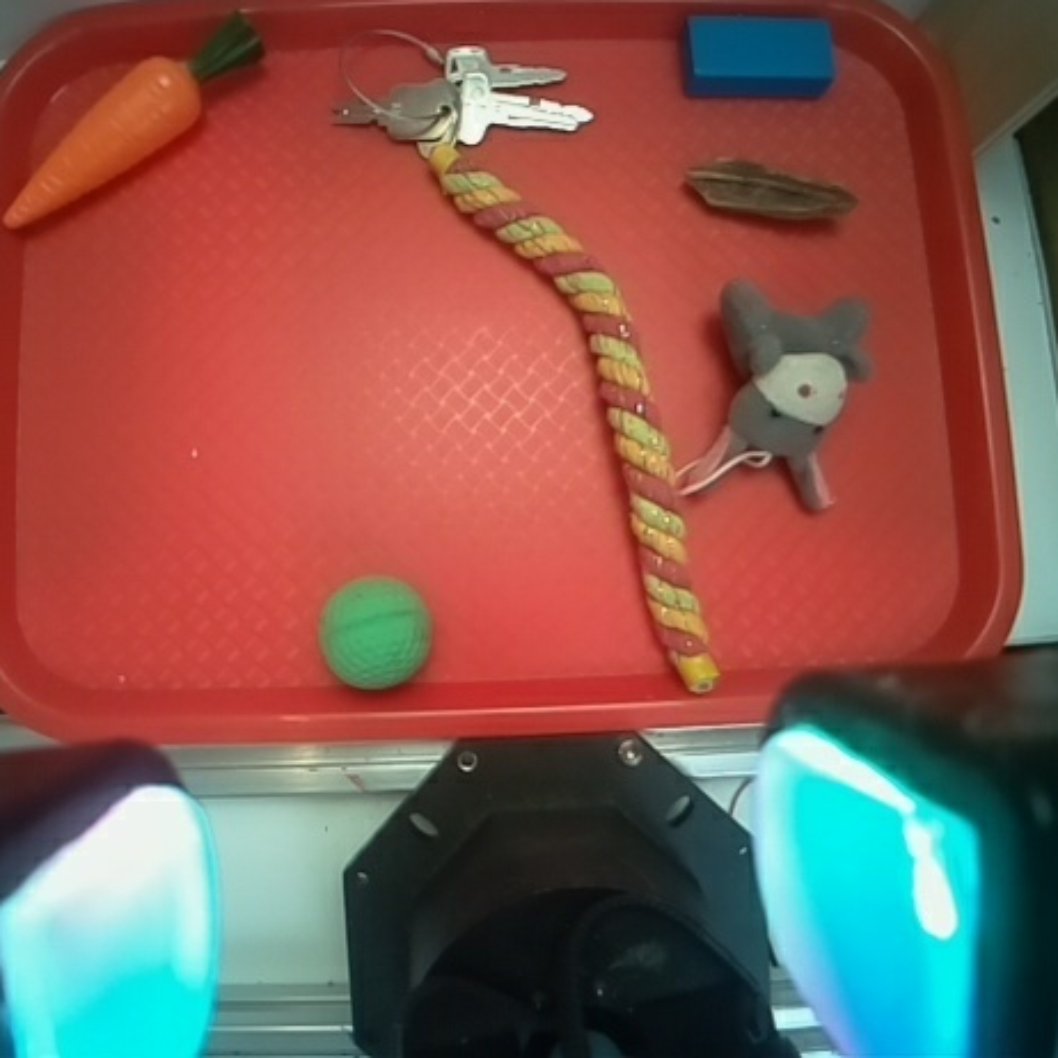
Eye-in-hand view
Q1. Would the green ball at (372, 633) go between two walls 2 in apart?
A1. Yes

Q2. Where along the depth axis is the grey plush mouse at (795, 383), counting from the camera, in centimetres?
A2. 25.6 cm

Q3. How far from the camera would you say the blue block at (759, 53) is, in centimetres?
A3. 29.1 cm

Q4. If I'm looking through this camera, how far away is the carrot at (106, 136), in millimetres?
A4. 278 mm

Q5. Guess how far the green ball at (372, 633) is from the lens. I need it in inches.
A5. 9.6 in

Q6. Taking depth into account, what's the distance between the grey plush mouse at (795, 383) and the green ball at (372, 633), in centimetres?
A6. 16.6 cm

